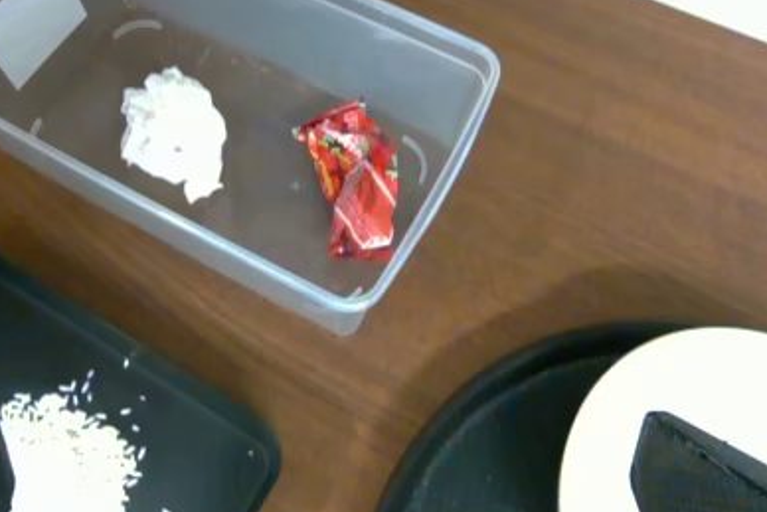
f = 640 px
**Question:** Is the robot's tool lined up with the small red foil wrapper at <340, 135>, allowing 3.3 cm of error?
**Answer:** No.

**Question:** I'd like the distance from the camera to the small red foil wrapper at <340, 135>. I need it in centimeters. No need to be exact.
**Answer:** Around 43 cm.

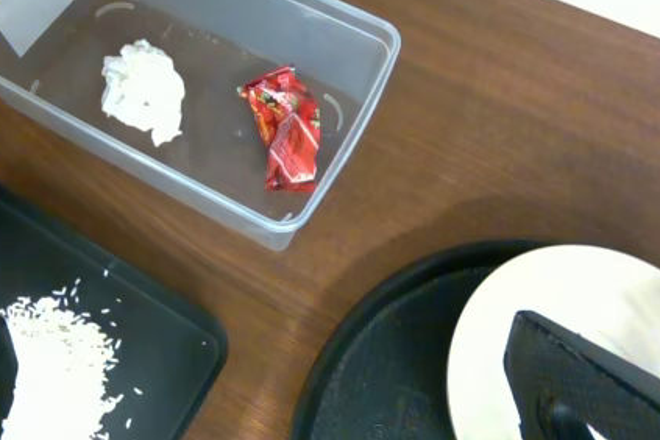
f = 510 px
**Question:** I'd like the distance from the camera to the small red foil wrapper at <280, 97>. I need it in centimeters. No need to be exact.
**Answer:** Around 43 cm.

